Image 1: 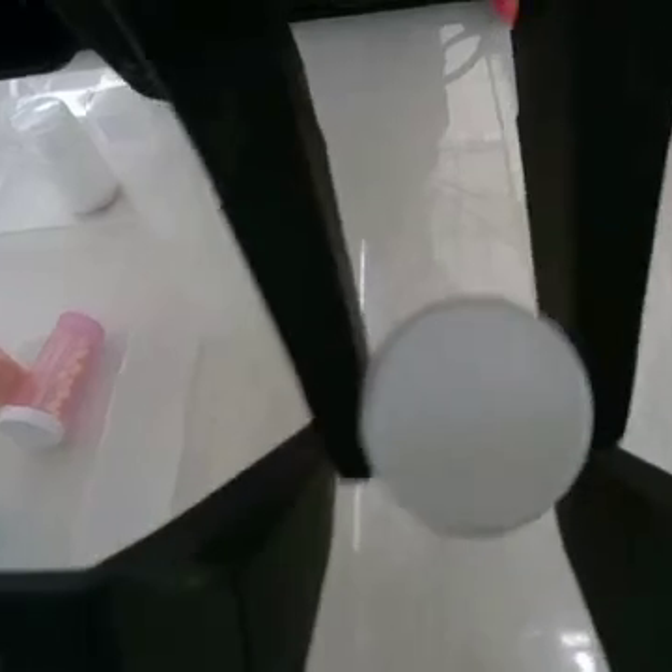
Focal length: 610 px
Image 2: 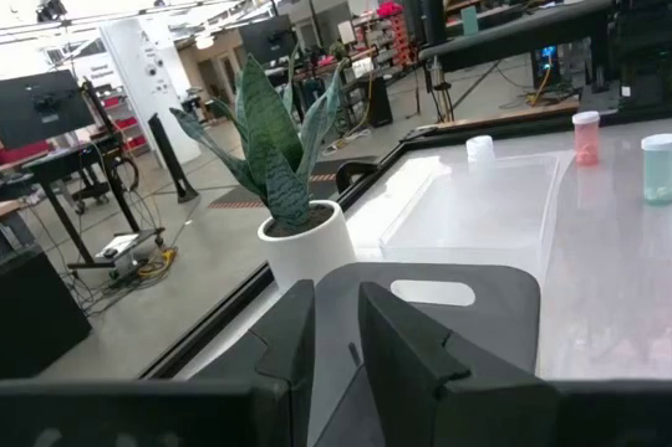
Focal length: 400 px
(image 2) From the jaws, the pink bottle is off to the right as seen in the photo.
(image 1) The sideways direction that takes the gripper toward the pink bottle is left.
